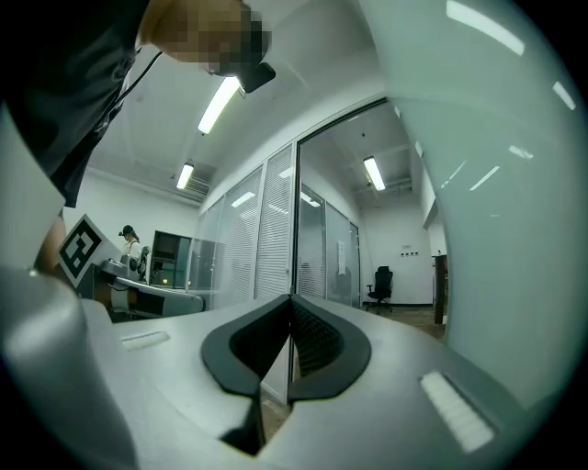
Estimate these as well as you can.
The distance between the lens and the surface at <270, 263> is 1.02 m.
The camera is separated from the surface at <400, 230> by 2.92 m.
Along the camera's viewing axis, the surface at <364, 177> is 3.12 m out.
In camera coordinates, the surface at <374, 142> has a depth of 2.19 m.
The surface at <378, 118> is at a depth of 1.74 m.
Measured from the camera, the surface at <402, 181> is 2.74 m away.
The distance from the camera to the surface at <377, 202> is 3.43 m.
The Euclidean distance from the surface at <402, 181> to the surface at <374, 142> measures 1.30 m.
